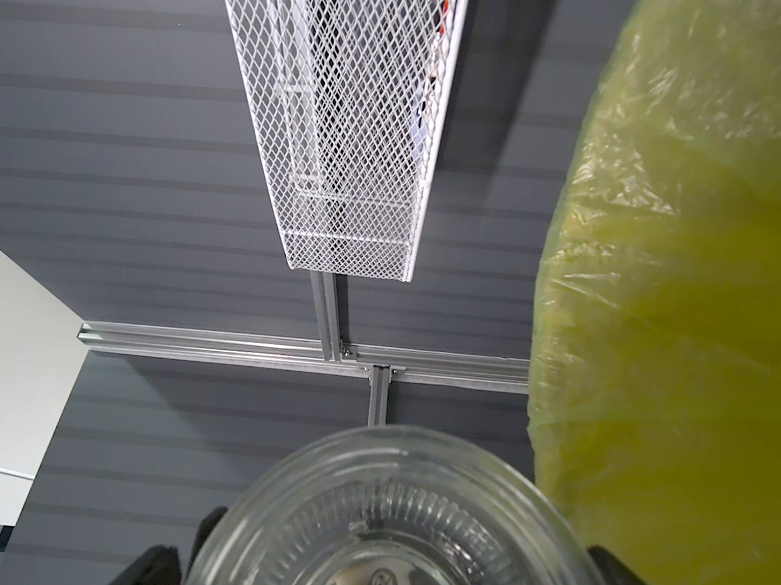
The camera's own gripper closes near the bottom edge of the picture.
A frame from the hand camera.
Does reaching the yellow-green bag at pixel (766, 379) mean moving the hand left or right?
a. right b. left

a. right

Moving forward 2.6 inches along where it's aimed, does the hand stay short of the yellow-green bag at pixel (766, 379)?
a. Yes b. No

a. Yes

